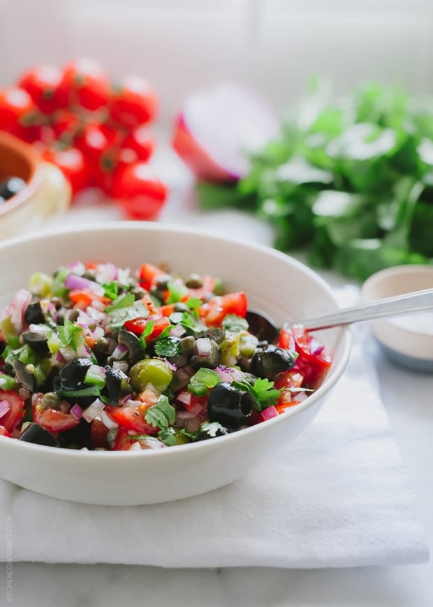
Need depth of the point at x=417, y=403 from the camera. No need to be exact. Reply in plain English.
About 561 millimetres from the camera.
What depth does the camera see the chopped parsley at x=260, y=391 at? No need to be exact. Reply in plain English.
470 millimetres.
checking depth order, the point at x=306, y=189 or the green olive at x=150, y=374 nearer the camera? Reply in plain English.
The green olive at x=150, y=374 is in front.
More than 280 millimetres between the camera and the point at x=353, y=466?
yes
